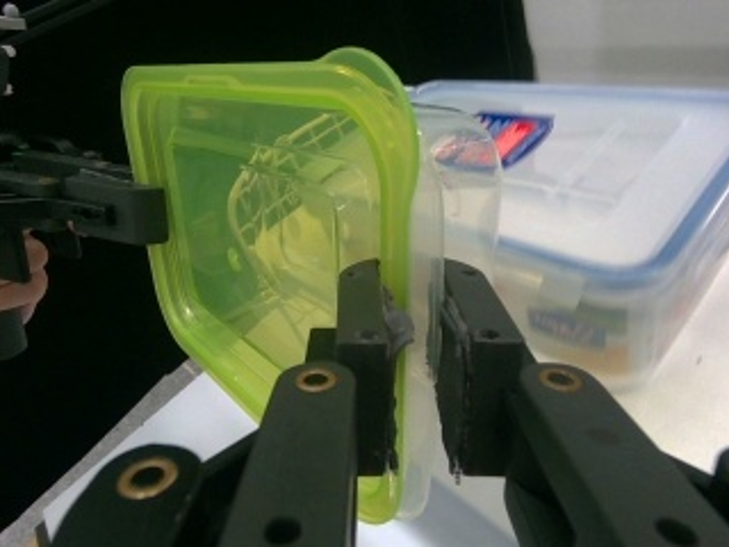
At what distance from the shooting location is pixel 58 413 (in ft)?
3.705

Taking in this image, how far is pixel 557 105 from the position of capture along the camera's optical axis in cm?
24.0

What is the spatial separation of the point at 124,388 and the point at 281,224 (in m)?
1.236

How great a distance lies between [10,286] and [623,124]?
28.6 cm

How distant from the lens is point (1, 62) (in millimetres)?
220

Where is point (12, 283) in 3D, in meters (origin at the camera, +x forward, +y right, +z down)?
(0.228, -0.164, 0.005)

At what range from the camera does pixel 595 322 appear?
17.6 cm

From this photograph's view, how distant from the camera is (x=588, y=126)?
0.219 metres

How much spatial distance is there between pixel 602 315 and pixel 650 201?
0.045 meters

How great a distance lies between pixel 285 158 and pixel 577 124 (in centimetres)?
14.3

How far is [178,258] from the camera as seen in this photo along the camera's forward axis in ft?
0.665

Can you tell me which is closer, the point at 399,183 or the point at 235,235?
the point at 399,183

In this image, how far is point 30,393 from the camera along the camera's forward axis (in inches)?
42.26

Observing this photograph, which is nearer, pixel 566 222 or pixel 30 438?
pixel 566 222

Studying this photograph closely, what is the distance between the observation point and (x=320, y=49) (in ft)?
4.140

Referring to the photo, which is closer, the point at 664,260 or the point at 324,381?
the point at 324,381

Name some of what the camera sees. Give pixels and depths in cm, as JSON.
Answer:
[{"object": "lid", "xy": [247, 206], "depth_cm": 17.5}, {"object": "label", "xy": [522, 137], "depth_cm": 23.0}]

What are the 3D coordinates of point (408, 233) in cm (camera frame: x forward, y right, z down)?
(9.3, 0.8, -0.7)
